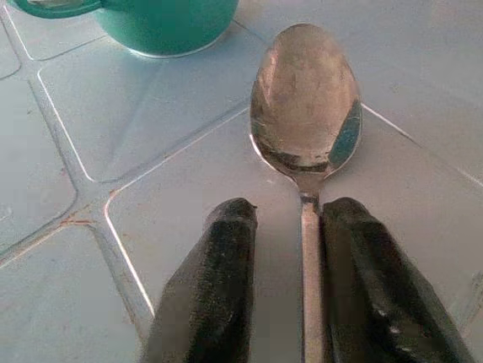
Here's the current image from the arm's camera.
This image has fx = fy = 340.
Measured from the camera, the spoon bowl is 127 millimeters away.
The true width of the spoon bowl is 41 millimeters.
